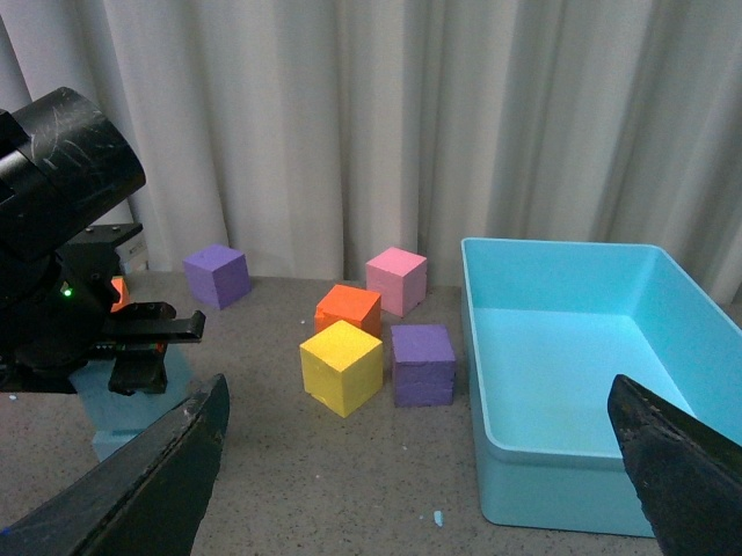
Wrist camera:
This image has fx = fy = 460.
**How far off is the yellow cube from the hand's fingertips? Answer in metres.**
Approximately 0.344 m.

